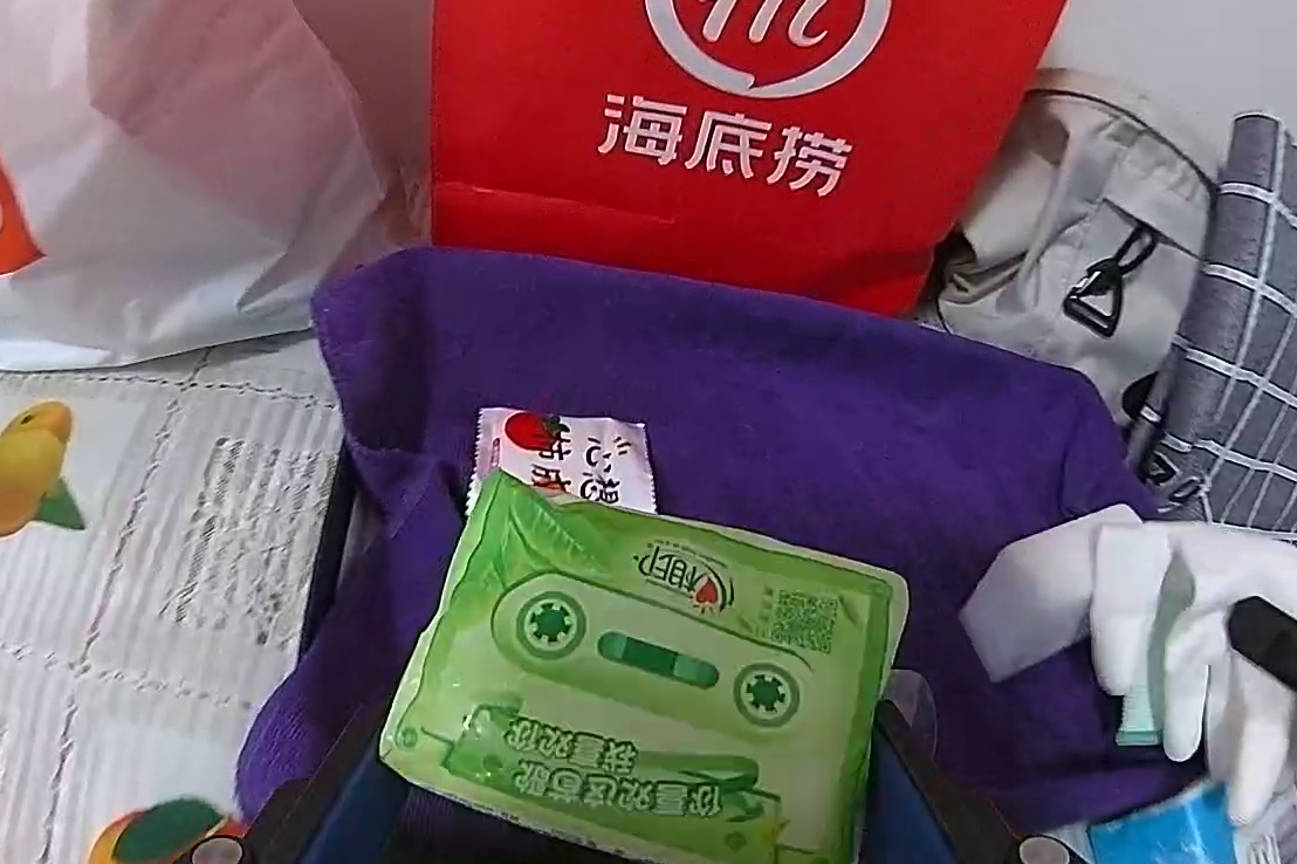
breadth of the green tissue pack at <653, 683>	6.8 centimetres
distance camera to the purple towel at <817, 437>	28.7 centimetres
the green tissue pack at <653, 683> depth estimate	9.9 centimetres
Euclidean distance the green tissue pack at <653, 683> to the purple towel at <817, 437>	21.0 centimetres
